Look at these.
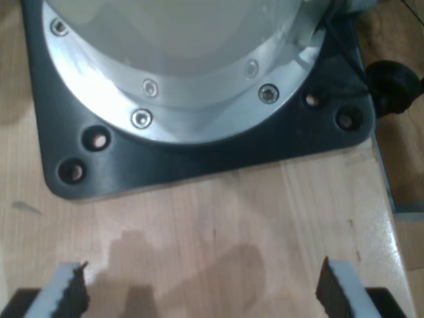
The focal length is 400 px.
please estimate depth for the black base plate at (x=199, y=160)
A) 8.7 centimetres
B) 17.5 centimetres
B
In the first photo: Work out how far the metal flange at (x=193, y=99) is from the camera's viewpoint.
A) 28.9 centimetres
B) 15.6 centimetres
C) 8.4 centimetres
B
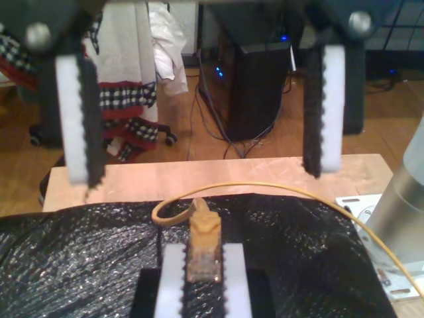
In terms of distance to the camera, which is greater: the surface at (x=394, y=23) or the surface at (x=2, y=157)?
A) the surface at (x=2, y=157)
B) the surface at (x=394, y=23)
B
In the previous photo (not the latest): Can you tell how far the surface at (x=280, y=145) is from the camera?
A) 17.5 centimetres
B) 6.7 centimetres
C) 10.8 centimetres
A
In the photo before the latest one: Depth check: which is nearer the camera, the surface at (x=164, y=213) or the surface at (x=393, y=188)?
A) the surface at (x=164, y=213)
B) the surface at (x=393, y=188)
A
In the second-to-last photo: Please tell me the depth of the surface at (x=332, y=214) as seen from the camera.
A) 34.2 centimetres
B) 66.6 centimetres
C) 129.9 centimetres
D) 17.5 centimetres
D
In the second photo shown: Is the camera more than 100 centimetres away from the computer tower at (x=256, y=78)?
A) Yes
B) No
A
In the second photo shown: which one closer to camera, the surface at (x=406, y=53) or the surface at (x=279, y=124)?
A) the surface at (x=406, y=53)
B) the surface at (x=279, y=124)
B
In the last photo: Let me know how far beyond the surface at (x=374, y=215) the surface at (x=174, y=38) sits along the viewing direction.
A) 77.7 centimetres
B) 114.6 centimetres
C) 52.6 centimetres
A
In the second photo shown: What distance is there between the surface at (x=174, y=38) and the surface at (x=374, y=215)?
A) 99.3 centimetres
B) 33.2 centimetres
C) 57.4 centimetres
A
